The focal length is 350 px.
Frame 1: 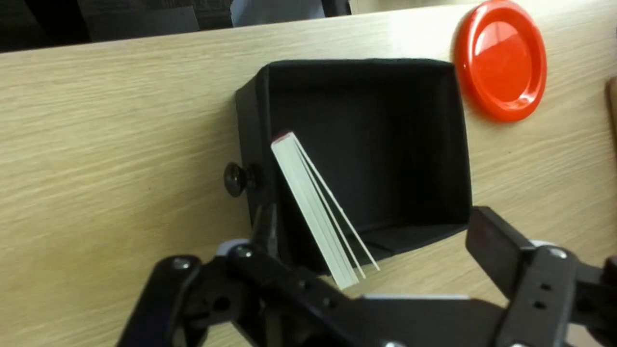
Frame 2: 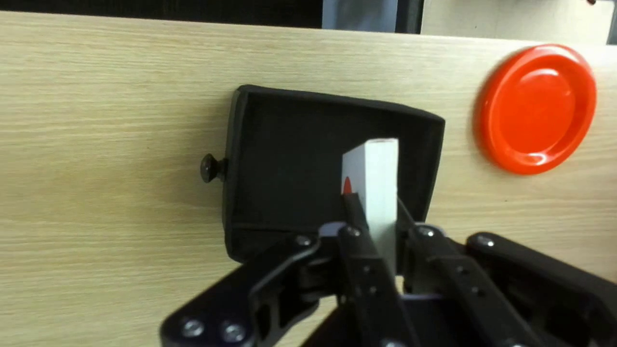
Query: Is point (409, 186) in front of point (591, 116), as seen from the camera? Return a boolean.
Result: true
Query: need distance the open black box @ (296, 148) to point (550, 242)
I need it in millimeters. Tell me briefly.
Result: 353 mm or so.
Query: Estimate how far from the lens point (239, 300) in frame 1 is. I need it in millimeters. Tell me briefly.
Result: Close to 115 mm.
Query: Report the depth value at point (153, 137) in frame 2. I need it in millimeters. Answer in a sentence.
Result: The depth is 306 mm.
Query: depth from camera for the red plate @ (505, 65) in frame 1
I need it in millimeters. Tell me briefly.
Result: About 402 mm.
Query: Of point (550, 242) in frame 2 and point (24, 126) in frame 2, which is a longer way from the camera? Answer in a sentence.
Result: Point (550, 242) in frame 2, it's more distant.
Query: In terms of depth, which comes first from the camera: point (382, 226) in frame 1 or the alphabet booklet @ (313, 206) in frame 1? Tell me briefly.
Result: Closer: the alphabet booklet @ (313, 206) in frame 1
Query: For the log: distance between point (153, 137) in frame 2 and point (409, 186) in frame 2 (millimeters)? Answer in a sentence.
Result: That's roughly 229 mm.
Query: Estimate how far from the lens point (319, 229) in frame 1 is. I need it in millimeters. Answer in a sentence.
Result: Its depth is about 190 mm.
